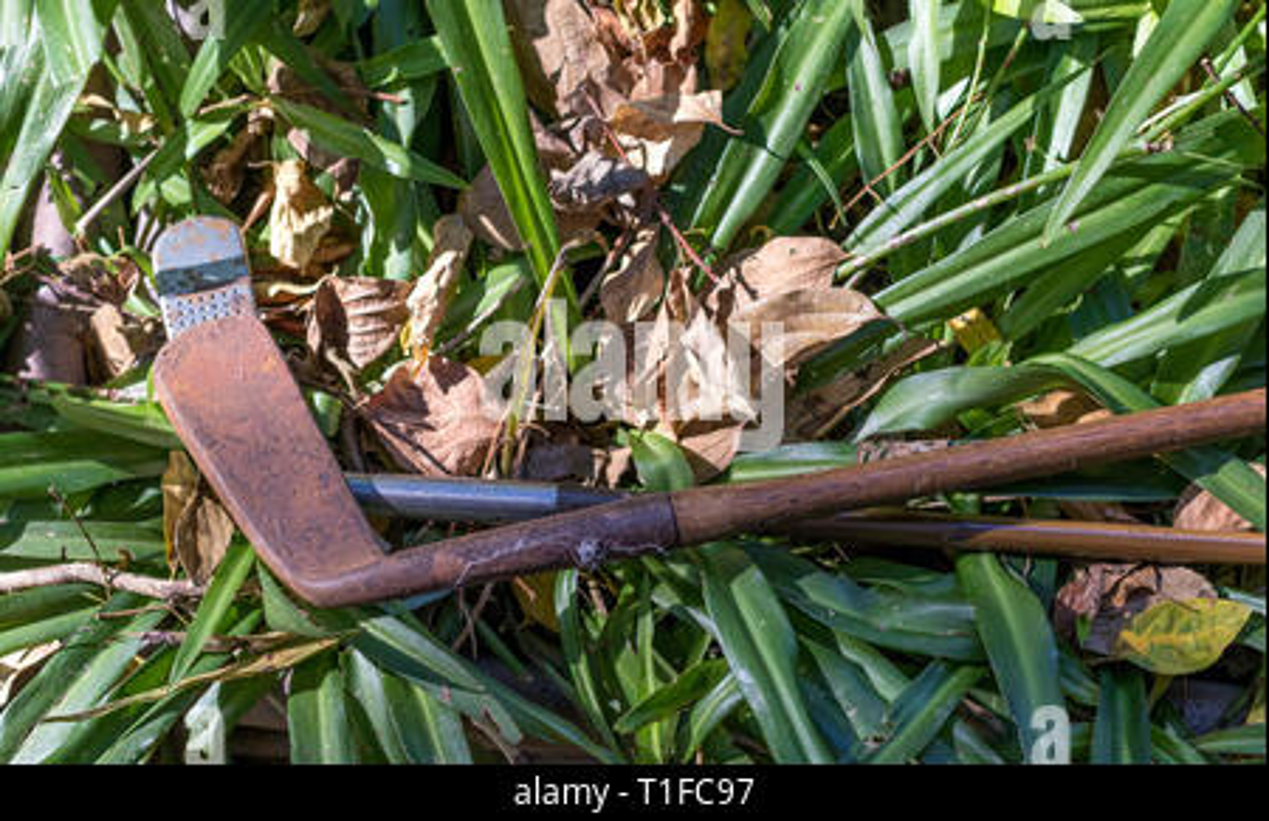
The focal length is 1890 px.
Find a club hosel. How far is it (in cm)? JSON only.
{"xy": [509, 551], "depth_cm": 54.7}
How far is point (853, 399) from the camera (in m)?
0.617
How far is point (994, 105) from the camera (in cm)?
62.8
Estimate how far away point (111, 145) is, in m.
0.690
